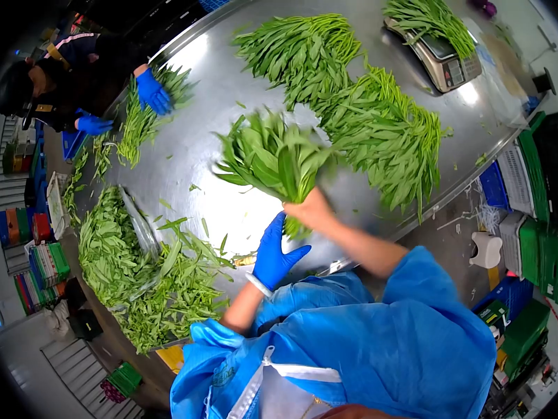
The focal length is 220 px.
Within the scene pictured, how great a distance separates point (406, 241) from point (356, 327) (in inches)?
47.15

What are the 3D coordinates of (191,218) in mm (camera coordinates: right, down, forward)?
(-296, 30, 680)

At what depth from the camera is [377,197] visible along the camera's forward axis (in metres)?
0.574

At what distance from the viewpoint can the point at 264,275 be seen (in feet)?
1.298

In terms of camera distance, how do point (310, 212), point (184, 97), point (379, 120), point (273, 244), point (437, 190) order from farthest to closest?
point (184, 97) > point (437, 190) > point (379, 120) > point (273, 244) > point (310, 212)

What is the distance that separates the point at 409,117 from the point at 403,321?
24.04 inches

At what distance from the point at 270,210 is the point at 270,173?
29.1cm

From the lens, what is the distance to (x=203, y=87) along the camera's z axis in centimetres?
62.1

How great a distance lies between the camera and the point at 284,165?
33.7cm

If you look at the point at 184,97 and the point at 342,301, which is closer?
the point at 342,301

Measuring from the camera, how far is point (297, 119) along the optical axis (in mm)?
604

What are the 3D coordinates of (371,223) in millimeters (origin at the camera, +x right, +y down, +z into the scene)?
(274, 43, 597)

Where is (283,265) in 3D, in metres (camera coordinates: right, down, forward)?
(0.007, 0.106, 0.399)

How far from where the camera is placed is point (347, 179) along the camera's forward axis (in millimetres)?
589

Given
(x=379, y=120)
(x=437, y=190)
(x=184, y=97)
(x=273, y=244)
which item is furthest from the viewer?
(x=184, y=97)

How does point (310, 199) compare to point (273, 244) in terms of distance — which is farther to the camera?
point (273, 244)

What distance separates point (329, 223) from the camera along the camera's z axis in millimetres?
371

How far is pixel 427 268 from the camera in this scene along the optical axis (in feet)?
0.979

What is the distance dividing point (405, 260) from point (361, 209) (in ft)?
0.923

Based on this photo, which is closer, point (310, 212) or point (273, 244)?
point (310, 212)

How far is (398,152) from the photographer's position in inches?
19.61

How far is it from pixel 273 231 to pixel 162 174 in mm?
505

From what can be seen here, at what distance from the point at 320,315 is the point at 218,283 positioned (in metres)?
0.491
